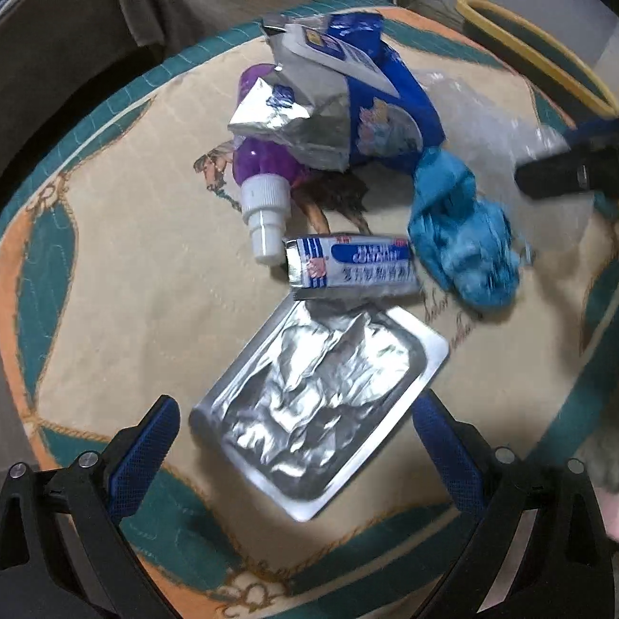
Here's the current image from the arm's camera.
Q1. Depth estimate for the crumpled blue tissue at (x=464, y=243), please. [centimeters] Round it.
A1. Looks like 10 centimeters.

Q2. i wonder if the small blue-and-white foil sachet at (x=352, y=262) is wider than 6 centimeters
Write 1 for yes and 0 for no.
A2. 0

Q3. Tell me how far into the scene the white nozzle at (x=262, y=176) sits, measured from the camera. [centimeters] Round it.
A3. Maybe 11 centimeters.

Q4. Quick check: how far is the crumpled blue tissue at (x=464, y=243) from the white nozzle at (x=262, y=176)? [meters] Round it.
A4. My estimate is 0.09 meters.

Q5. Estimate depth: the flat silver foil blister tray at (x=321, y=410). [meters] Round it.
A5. That's 0.11 meters.

